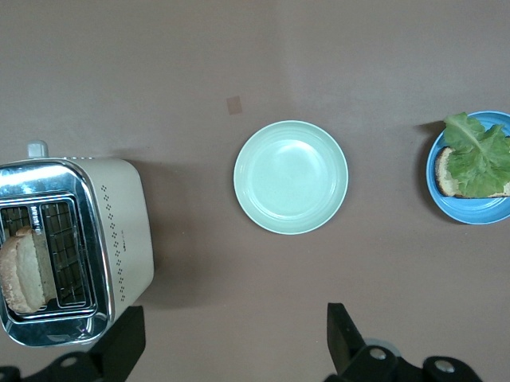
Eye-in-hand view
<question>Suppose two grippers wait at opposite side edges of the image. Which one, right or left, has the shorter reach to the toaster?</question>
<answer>left</answer>
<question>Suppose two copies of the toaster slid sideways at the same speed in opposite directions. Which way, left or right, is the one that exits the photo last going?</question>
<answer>right</answer>
